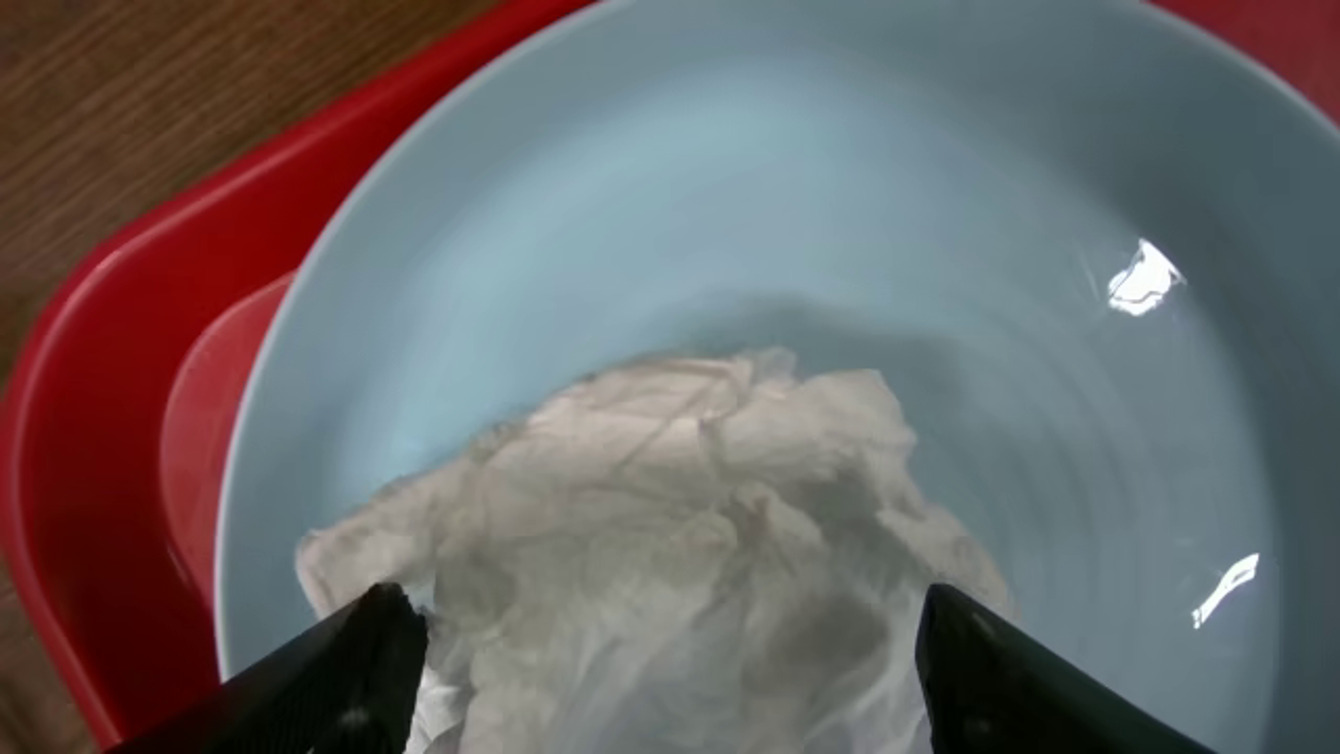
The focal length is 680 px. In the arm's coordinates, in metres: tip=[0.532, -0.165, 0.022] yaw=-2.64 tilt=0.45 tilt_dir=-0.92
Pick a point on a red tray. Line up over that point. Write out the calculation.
Red tray: at (128, 380)
Going straight down, the gripper lands at: (666, 609)
Gap right in the picture ≈ -0.095 m
Gap up in the picture ≈ 0.032 m
Picture right, in the arm's axes = (cos(yaw), sin(yaw)) = (cos(-2.64), sin(-2.64)) = (-0.877, -0.481)
Picture up, in the arm's axes = (-sin(yaw), cos(yaw)) = (0.481, -0.877)
Move = gap right * picture right + gap up * picture up = -0.095 * (-0.877, -0.481) + 0.032 * (0.481, -0.877) = (0.099, 0.018) m
Goal = tip + move = (0.532, -0.165) + (0.099, 0.018) = (0.631, -0.147) m
Length of the move = sqrt(0.099^2 + 0.018^2) = 0.101 m
Already lined up (within 0.02 m)? 0.101 >= 0.02, so no
